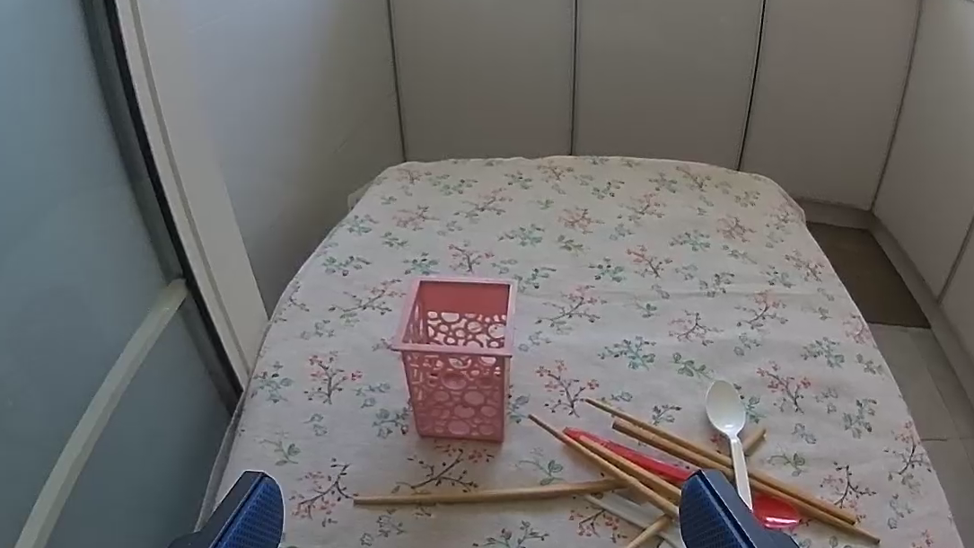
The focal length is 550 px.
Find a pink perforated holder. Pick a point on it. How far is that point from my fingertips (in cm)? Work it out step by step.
Where the fingertips would meet: pixel (482, 468), depth ≈ 13.1 cm
Pink perforated holder: pixel (458, 323), depth ≈ 42.6 cm
Ahead = object depth − fingertip depth = 42.6 − 13.1 = 29.5 cm
Right of the fingertips ≈ -1.9 cm
Down from the fingertips ≈ -3.5 cm
Distance = √(ahead² + right² + down²) = √(29.5² + (-1.9)² + (-3.5)²) = 29.8 cm
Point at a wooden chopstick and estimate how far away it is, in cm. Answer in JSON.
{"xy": [652, 531], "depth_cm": 34.0}
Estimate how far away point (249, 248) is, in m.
0.673
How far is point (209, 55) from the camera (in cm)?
52.1
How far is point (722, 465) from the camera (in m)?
0.371
